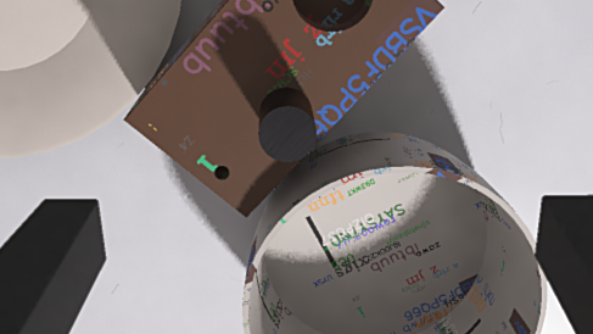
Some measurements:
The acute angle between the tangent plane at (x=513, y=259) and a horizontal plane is 85°.
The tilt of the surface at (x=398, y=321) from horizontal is 0°.
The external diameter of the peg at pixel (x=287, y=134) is 23 mm.
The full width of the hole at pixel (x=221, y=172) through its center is 7 mm.
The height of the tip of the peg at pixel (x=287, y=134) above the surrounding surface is 31 mm.
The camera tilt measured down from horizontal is 70°.
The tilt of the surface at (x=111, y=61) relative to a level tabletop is 16°.
